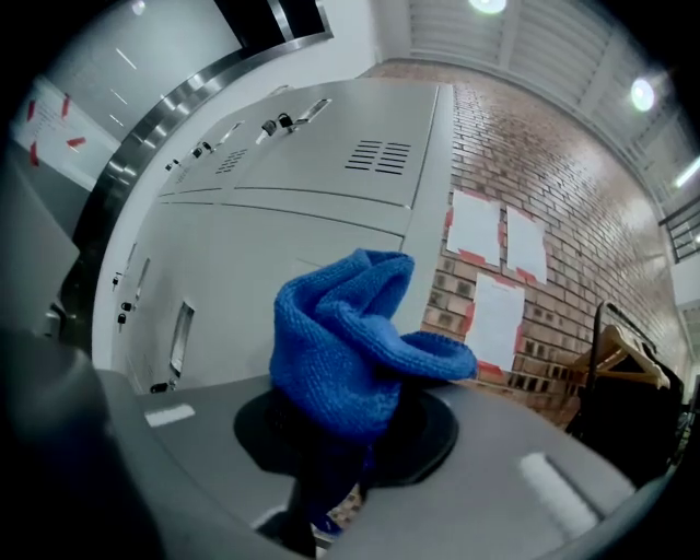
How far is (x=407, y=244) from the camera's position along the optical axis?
128mm

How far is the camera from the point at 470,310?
47.2 centimetres

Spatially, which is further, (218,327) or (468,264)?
(468,264)

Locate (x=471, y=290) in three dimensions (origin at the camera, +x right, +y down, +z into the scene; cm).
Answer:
(40.9, 3.8, 48.7)

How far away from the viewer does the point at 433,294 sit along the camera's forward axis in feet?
1.69

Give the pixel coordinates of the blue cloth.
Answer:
[346,350]

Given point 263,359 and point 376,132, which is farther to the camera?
point 376,132

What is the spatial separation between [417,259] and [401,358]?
0.268ft

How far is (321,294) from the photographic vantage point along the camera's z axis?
77mm

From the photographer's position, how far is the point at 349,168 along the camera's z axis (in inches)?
6.49

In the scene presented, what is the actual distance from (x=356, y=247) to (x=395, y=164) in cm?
10.9

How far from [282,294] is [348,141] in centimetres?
22.1

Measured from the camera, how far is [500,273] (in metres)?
0.48

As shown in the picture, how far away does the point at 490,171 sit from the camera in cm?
59.9

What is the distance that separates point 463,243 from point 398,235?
56.0 centimetres

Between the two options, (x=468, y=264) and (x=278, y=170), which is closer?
(x=278, y=170)

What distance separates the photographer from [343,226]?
14.4cm

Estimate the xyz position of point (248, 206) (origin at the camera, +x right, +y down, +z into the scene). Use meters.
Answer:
(-0.131, -0.094, 0.182)
